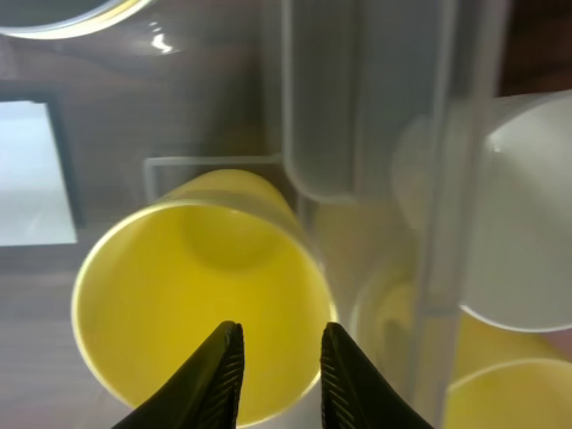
Q: What depth would a depth sensor at the camera report for pixel (430,86)? I need it in centimetres.
A: 18.2
Q: How far apart, point to point, are pixel (354,67) and pixel (430,86)? I need it in centimetres.
A: 3.7
Q: From where this photo was taken, how far away is pixel (136,122)? I need it in centimetres.
A: 18.3
Q: I'd like the distance from the camera to pixel (543,355). I need it in centimetres.
A: 13.6
Q: What distance is pixel (14,227) from the camera at? I need it in centimetres.
A: 19.9
Q: From where this photo was taken, how far away is pixel (548,235)? I need it in centimetres.
A: 15.6
